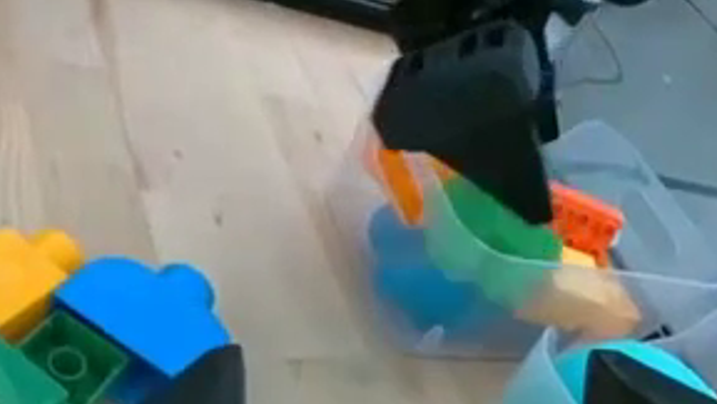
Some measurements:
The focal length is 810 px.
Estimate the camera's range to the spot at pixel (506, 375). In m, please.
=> 0.42 meters
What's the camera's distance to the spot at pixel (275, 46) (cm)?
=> 55 centimeters
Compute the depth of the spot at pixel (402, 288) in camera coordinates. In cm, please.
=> 39 centimeters
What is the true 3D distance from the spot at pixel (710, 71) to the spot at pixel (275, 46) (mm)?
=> 4322 millimeters
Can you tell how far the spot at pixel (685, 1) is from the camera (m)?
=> 5.11 meters
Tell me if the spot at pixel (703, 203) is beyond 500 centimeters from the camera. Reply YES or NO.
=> NO
